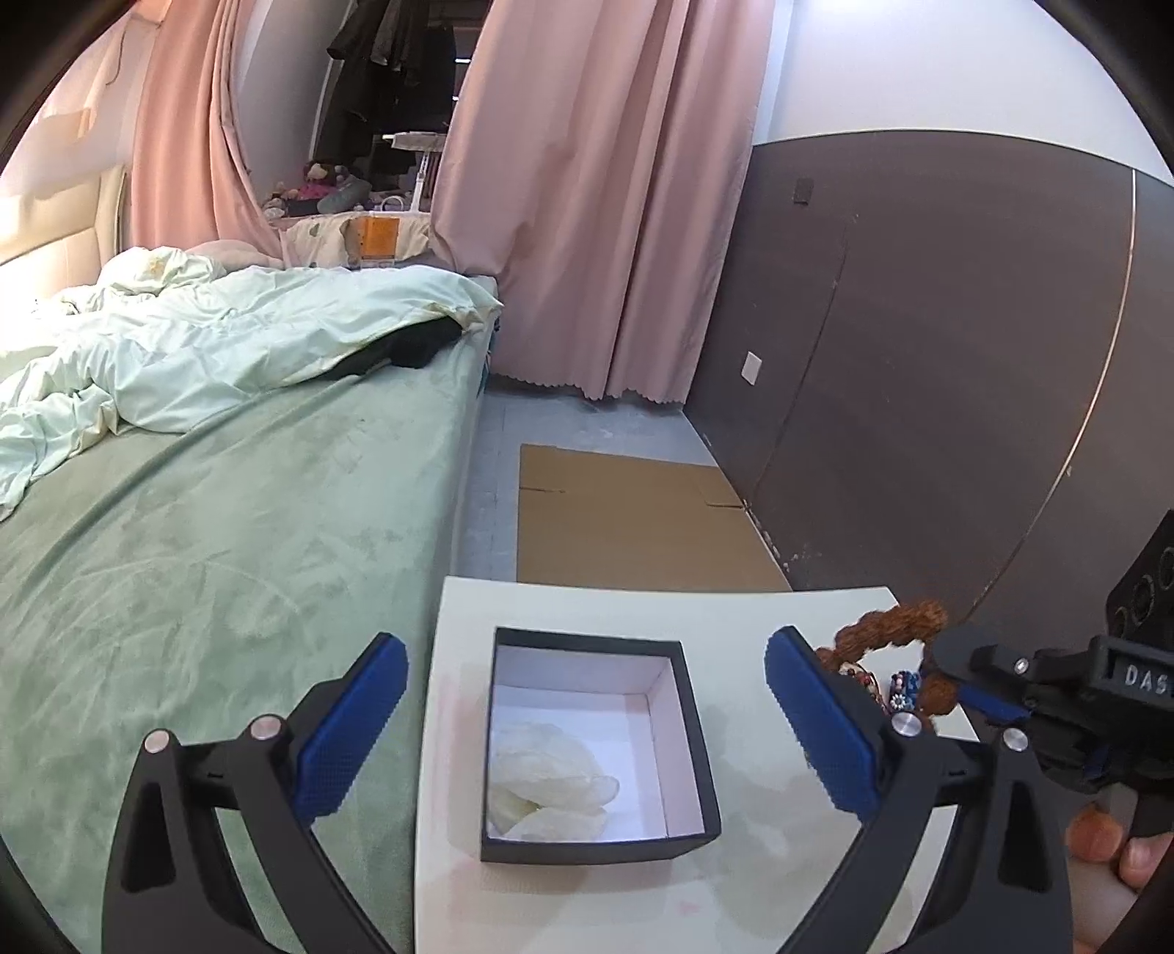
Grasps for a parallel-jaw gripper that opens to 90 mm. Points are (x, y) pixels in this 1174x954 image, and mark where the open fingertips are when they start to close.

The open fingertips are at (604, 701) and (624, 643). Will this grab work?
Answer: Yes

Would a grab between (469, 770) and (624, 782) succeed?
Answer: Yes

